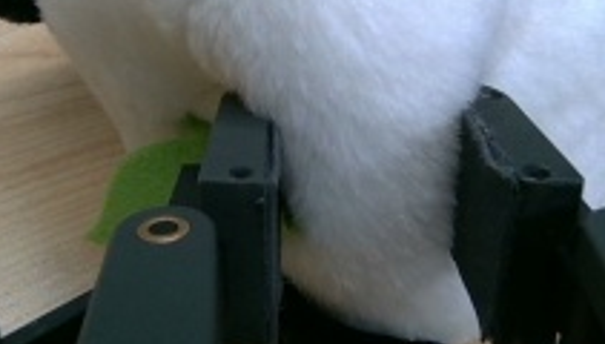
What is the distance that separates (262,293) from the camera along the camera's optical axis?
8.1 cm

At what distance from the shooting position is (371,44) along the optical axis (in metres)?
0.097

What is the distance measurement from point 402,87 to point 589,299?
0.043m

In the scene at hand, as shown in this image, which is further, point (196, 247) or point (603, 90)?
point (603, 90)

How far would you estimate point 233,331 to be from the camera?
8.4 cm

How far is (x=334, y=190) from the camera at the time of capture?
107 millimetres

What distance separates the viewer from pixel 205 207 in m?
0.076

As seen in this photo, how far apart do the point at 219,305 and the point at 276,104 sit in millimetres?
38

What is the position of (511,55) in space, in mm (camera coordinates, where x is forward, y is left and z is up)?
(108, -37, 20)

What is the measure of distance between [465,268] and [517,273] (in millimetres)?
14

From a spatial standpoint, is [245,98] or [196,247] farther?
[245,98]

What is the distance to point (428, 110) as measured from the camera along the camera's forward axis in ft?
0.318

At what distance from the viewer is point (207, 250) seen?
69mm

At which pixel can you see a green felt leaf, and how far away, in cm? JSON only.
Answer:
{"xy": [153, 182], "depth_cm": 11.5}

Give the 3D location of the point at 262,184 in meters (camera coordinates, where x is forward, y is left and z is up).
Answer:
(0.075, 0.005, -0.001)

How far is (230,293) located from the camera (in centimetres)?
8.1

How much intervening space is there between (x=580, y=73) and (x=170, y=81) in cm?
7.3

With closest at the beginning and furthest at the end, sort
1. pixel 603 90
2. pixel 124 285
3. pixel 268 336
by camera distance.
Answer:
pixel 124 285, pixel 268 336, pixel 603 90
